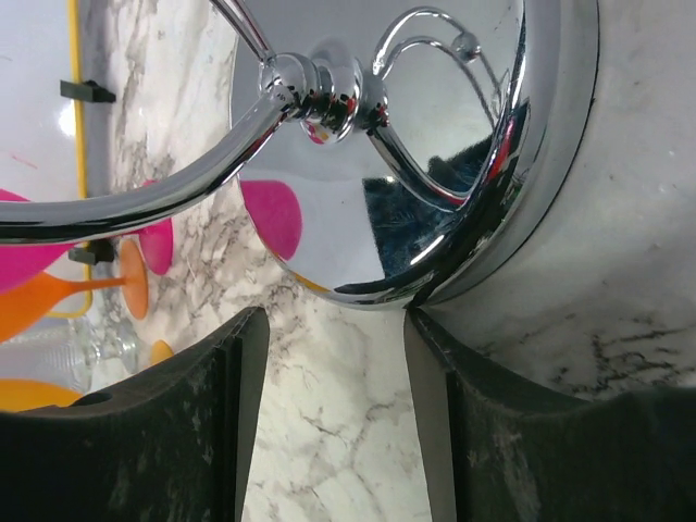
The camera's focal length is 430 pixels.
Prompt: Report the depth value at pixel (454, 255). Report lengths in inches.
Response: 4.8 in or so.

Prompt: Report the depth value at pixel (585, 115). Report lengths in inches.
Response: 4.1 in or so.

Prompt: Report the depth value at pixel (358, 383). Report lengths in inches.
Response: 7.1 in or so.

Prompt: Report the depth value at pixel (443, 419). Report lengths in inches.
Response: 3.4 in or so.

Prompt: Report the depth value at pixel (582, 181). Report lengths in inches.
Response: 4.2 in or so.

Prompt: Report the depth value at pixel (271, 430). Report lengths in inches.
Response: 9.4 in or so.

